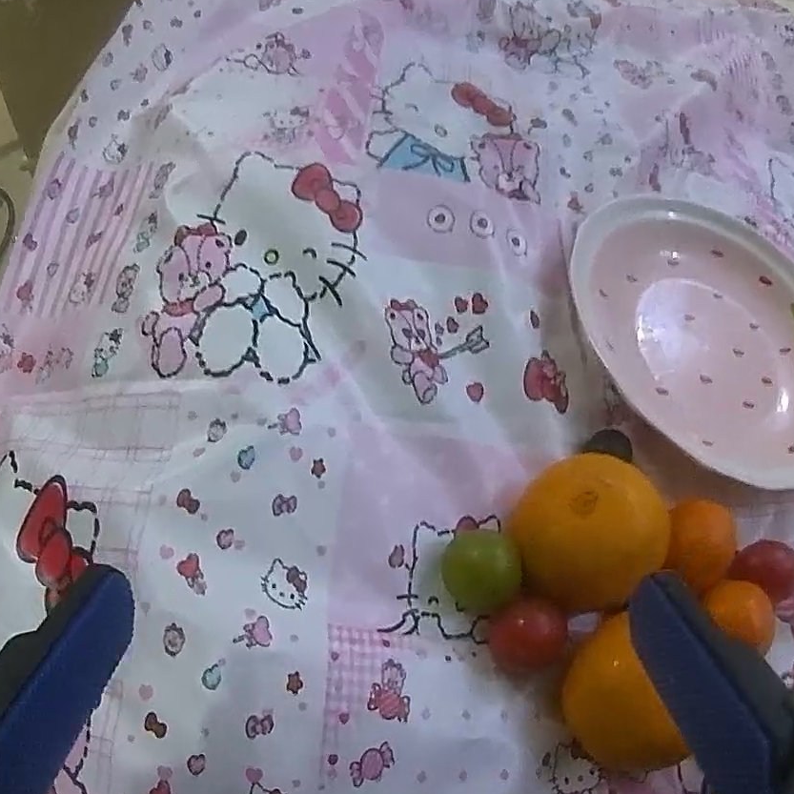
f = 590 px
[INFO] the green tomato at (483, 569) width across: 3.0 cm
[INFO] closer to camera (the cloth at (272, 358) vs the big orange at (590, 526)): the big orange
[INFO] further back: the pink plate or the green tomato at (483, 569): the pink plate
